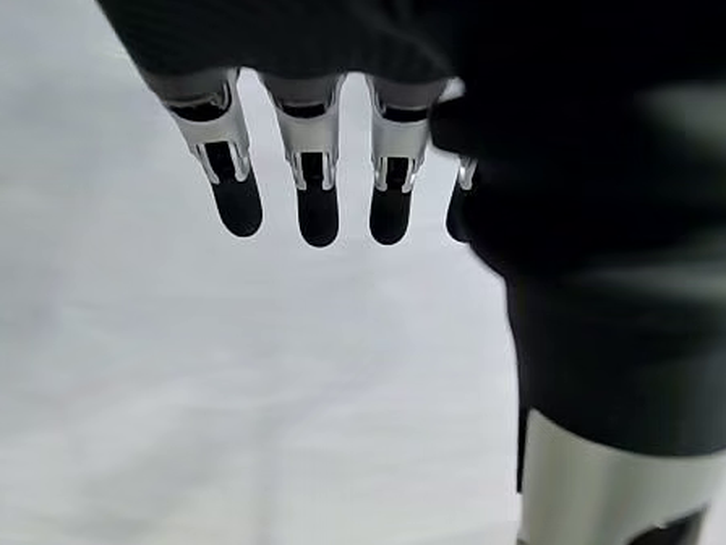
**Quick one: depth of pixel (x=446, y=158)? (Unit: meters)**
0.238m

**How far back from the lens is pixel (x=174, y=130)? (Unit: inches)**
8.7in

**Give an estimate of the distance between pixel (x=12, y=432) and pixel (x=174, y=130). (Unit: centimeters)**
32.2cm

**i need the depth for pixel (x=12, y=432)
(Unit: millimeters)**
399mm

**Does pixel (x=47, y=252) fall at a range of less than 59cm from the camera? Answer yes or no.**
Yes

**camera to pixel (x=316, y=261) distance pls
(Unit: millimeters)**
283mm

